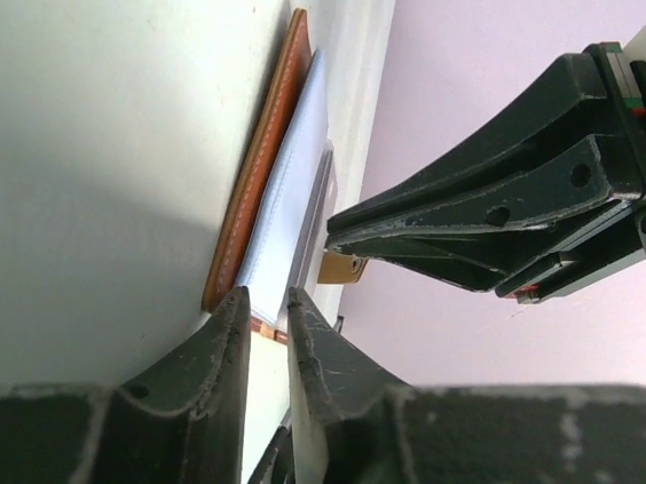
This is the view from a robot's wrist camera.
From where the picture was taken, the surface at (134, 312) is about 9.9 centimeters away.
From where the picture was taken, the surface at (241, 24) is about 12.6 centimeters away.
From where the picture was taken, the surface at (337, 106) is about 31.6 centimeters away.
